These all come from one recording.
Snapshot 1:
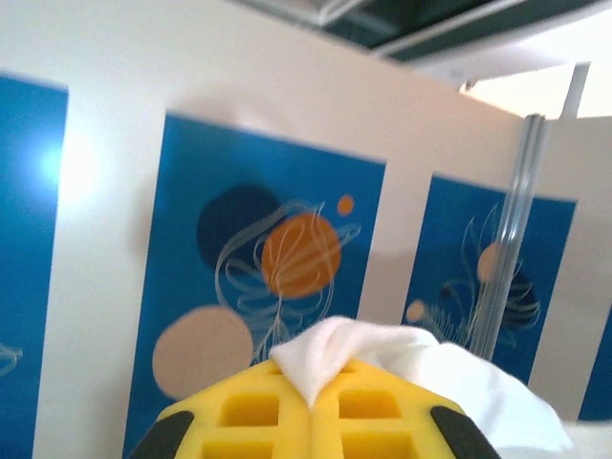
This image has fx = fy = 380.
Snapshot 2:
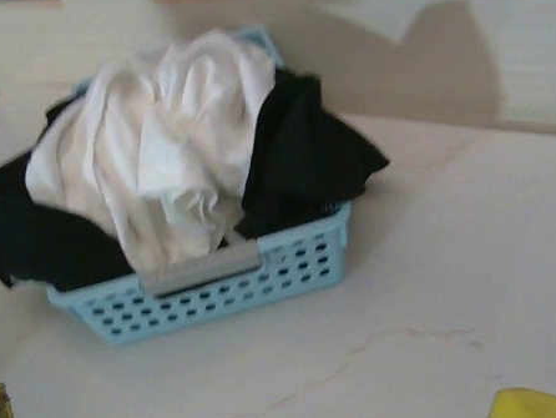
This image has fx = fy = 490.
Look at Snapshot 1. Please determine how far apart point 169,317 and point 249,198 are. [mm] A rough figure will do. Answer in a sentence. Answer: The distance of point 169,317 from point 249,198 is about 232 millimeters.
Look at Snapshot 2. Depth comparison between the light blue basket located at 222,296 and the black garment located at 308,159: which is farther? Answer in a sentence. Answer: Between the light blue basket located at 222,296 and the black garment located at 308,159, the greater distance from the camera belongs to the light blue basket.
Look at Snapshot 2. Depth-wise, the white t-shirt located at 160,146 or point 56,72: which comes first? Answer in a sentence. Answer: From the camera's viewpoint, the closer of the white t-shirt located at 160,146 and point 56,72 is the white t-shirt located at 160,146.
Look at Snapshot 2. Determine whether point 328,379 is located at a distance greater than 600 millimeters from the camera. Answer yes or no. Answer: No.
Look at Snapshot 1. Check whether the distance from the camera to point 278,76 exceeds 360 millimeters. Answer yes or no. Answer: Yes.
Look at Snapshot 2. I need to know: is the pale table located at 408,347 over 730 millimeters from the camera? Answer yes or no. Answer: No.
